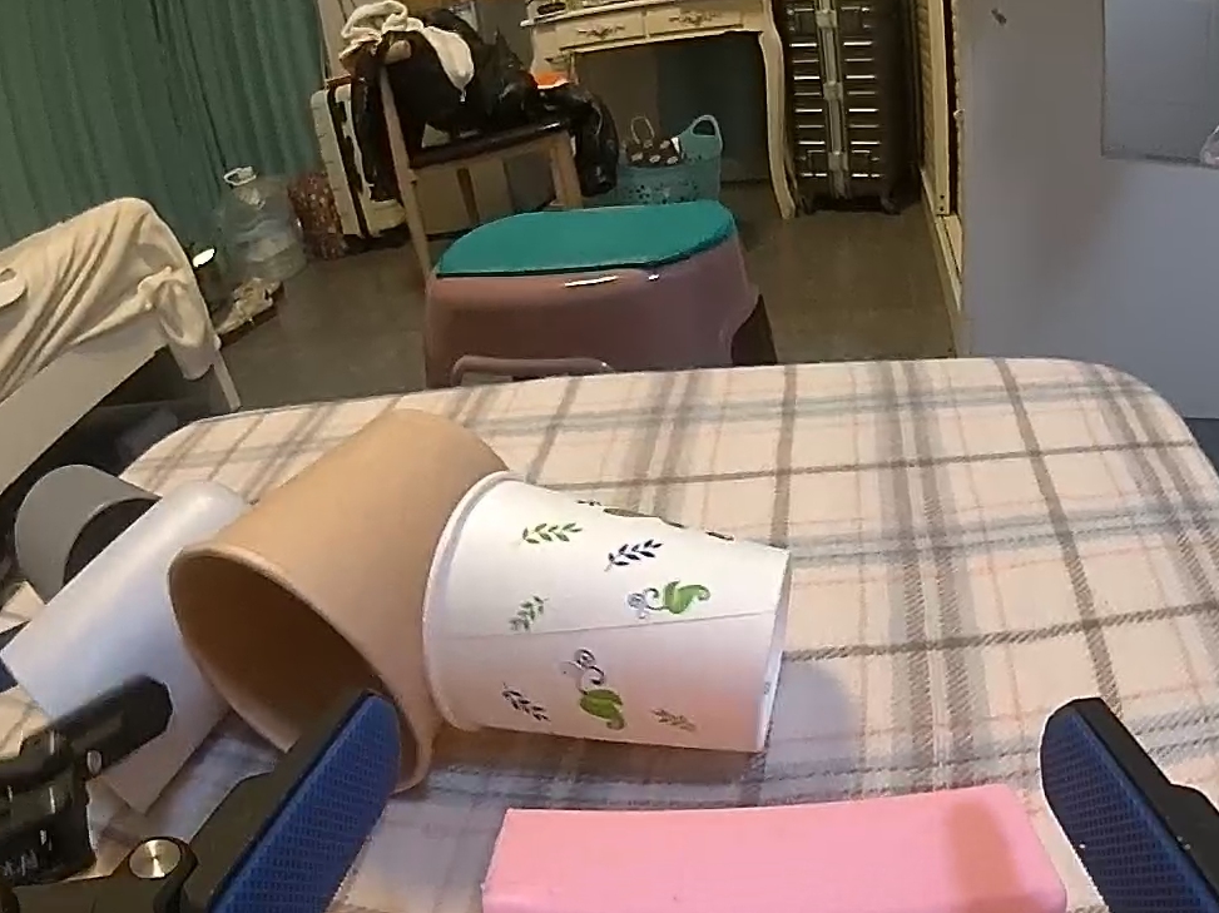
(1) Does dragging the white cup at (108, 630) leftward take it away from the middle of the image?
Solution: yes
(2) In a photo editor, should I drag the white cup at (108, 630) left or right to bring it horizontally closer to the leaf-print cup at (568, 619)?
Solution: right
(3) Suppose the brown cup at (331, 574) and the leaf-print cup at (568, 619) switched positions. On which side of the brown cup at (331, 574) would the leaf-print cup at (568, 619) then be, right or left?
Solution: left
